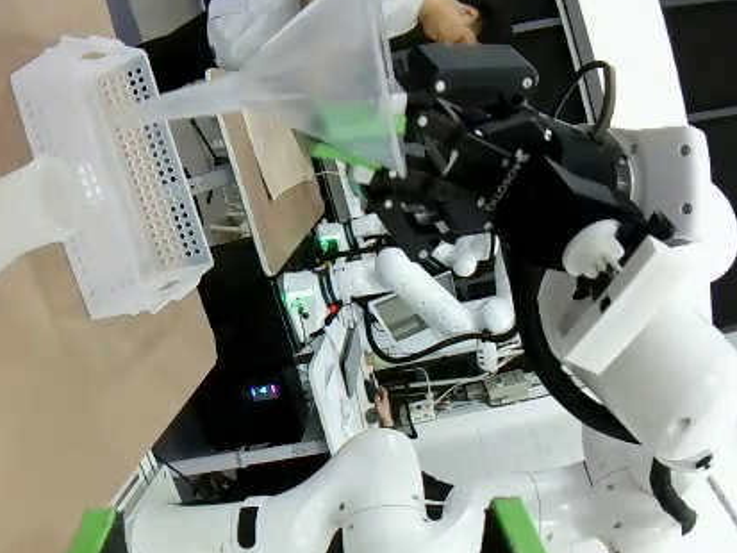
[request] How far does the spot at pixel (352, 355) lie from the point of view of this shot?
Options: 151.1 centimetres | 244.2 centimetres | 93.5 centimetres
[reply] 244.2 centimetres
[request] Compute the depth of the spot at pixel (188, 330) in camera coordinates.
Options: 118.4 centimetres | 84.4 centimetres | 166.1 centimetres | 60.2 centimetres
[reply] 84.4 centimetres
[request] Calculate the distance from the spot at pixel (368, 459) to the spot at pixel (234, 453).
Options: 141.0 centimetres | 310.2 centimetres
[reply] 141.0 centimetres
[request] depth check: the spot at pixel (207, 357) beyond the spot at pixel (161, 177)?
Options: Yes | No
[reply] Yes
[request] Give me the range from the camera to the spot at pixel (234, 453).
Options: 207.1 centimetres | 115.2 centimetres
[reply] 207.1 centimetres
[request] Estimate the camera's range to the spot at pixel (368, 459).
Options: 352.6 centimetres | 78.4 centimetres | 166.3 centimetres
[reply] 78.4 centimetres
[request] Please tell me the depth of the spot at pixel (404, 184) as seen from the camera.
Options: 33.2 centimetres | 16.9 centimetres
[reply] 33.2 centimetres
